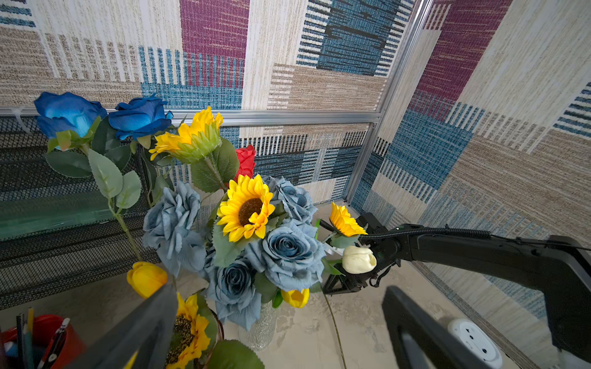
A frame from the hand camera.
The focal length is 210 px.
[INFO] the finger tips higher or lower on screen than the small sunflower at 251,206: lower
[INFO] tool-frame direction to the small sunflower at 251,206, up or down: down
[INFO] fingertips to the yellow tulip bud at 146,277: 229 millimeters
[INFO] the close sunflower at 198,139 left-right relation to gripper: left
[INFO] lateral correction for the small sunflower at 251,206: left
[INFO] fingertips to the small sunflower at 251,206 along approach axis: 144 millimeters
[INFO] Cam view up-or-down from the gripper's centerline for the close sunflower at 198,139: up
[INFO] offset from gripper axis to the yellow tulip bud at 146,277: left 164 millimeters, down 119 millimeters
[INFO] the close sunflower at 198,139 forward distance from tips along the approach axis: 158 millimeters
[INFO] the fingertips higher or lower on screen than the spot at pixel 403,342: higher
